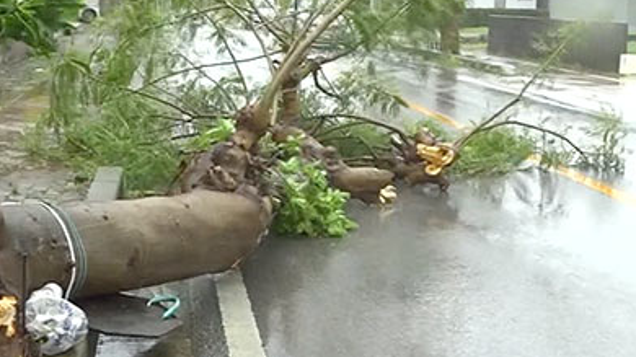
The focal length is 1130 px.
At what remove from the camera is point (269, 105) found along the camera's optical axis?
7.37m

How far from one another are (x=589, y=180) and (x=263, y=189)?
11.6 feet

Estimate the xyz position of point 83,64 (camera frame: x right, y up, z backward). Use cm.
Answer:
(-177, 86, -843)

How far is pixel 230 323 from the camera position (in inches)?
220

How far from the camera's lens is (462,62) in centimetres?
1420

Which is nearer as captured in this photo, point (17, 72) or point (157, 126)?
point (157, 126)

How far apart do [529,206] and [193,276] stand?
357 cm

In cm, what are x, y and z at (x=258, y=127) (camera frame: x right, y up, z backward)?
(-38, 32, -718)

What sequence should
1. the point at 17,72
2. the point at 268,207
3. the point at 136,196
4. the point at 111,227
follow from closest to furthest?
1. the point at 111,227
2. the point at 268,207
3. the point at 136,196
4. the point at 17,72

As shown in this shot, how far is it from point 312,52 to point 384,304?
363 cm

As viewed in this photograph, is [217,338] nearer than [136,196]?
Yes

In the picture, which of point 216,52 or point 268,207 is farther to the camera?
point 216,52

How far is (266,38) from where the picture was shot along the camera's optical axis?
9382 mm

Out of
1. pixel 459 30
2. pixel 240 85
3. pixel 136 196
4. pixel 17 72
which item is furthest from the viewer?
pixel 17 72

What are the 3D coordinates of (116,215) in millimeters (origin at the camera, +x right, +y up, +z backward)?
(-944, -177, -5267)

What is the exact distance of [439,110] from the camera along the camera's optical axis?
1298 centimetres

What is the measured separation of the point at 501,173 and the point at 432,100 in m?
3.98

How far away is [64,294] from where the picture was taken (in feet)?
15.9

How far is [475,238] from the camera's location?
753 centimetres

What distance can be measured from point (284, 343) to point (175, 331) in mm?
525

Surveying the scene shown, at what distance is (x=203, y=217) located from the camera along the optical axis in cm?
580

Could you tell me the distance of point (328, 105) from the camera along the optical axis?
993 centimetres

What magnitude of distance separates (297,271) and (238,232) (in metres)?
0.72
